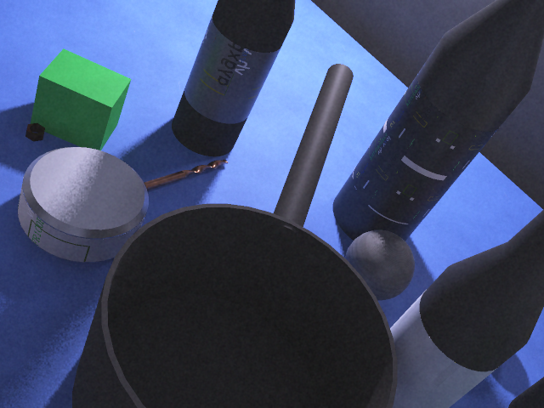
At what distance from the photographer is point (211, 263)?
0.440m

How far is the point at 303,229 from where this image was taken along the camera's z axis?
0.415 metres

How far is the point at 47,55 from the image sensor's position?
0.582 meters

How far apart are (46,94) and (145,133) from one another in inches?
3.73

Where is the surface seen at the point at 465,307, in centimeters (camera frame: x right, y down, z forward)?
(10.4, 5.6, 34.6)

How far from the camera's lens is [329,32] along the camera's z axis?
2.709 ft

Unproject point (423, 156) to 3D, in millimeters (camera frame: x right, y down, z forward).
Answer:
(118, -37, 501)

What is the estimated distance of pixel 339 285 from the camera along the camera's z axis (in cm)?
41.8

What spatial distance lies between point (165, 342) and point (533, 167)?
0.537 metres

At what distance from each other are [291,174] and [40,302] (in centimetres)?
18.3

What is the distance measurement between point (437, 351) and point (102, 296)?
186 millimetres

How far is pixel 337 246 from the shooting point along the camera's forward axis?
1.842ft

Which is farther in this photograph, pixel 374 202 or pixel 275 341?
pixel 374 202

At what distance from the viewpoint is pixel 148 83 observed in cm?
61.1

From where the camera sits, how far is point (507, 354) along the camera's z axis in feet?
1.158

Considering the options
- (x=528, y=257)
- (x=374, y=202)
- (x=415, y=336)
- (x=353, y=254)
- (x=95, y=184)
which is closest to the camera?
(x=528, y=257)

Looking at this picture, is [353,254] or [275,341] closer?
[275,341]

